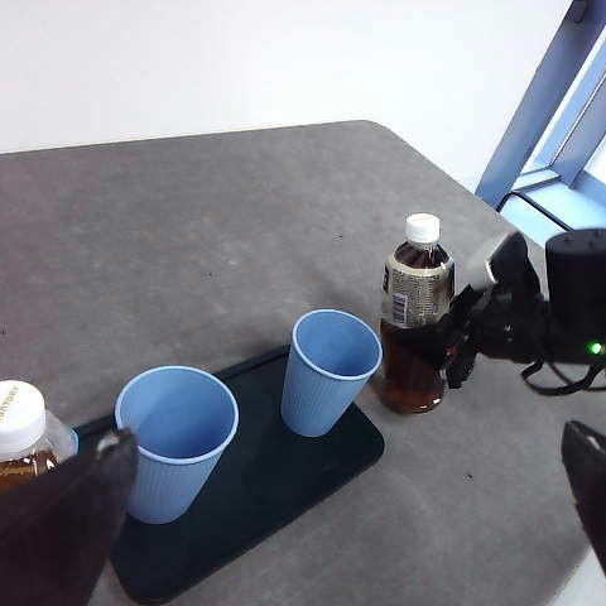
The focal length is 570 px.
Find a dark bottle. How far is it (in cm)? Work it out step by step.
Position in the image: (419, 272)
Edges: (383, 310), (442, 315)
Size in the image = √((442 - 383)² + (315 - 310)²) = 59 px
Actual size ≈ 5.8 cm
Distance = focal length · actual size / size in the image = 570 · 5.8 / 59 = 56.0 cm
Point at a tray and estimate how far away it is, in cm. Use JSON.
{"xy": [273, 472], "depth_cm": 52.4}
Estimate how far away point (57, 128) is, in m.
0.754
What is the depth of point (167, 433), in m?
0.458
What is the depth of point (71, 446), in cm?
30.7
